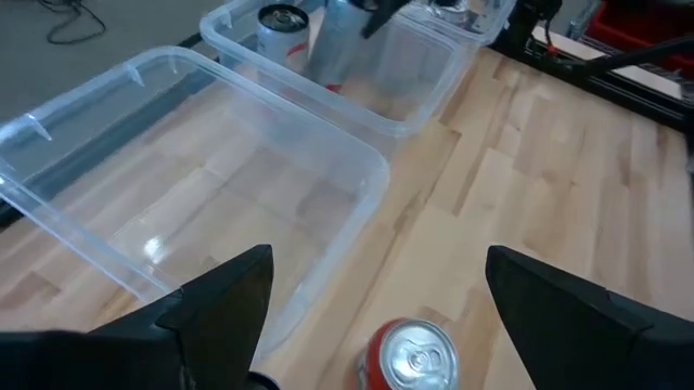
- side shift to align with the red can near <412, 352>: 32mm right
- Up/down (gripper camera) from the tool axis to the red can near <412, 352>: Down
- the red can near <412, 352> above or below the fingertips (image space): Below
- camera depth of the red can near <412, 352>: 235mm
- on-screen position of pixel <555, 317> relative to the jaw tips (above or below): Below
